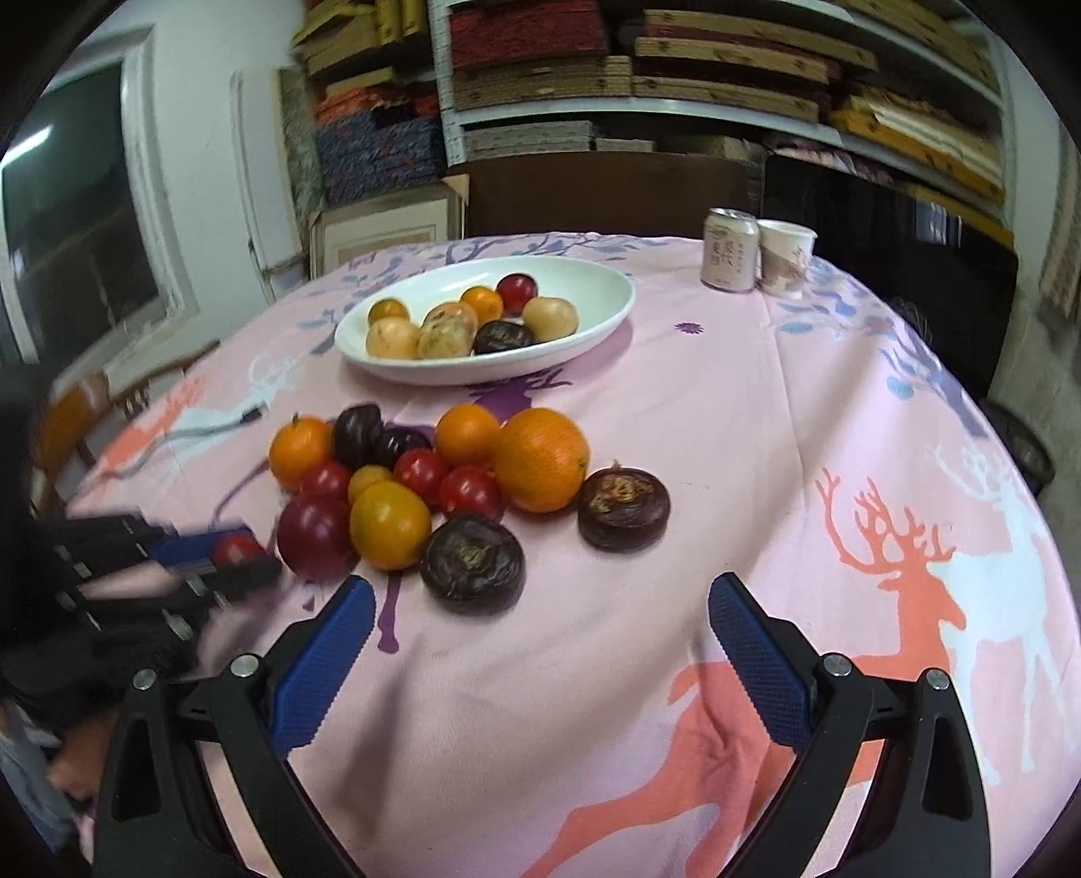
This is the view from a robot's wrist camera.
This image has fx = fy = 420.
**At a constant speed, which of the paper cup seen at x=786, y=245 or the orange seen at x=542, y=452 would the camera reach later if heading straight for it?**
the paper cup

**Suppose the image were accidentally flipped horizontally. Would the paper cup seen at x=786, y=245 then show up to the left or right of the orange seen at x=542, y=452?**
left

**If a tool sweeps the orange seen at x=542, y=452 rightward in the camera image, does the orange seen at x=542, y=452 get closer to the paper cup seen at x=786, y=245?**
yes

